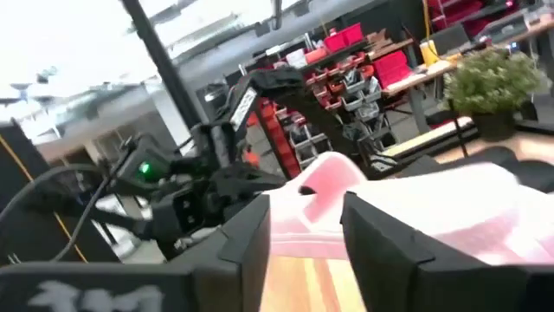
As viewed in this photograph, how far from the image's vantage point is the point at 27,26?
9.168 feet

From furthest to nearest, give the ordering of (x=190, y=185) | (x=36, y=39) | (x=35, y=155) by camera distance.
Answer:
(x=36, y=39) → (x=35, y=155) → (x=190, y=185)

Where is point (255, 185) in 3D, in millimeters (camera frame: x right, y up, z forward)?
(-25, -29, 302)

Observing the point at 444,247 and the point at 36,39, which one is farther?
the point at 36,39

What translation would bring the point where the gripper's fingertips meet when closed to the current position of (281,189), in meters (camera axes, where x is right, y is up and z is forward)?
(-0.007, -0.012, 0.159)

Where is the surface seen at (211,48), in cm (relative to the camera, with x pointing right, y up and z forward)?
(-112.8, 184.5, 470.3)

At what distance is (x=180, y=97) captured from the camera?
688 millimetres

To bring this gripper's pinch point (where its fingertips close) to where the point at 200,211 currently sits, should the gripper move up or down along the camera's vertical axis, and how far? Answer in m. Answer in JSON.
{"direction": "down", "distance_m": 0.044}

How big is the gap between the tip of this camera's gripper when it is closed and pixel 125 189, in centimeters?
30.5

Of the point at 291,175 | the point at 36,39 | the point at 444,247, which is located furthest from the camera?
the point at 36,39

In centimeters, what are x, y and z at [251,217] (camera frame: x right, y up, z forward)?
(-0.8, -1.7, 8.1)

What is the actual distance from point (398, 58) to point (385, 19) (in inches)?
98.89

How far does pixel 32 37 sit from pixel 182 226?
3874 mm

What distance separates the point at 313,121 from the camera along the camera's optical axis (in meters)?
0.668

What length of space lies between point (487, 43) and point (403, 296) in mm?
2706

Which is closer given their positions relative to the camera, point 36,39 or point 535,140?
point 535,140

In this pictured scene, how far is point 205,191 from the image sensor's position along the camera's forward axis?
328 millimetres

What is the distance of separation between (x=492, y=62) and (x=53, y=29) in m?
3.935

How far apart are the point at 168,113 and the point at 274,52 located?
1.955 m

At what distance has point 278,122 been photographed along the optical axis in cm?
242.6

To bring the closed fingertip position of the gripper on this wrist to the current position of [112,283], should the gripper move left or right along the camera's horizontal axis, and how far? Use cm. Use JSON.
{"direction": "left", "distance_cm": 3.1}

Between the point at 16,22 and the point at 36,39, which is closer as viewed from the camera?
the point at 16,22

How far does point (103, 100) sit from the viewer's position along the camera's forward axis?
13.928ft

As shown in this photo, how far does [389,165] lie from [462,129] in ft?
0.737

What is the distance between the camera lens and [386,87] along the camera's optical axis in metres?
2.298

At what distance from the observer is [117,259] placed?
2.082 m

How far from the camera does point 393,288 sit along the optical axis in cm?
6.6
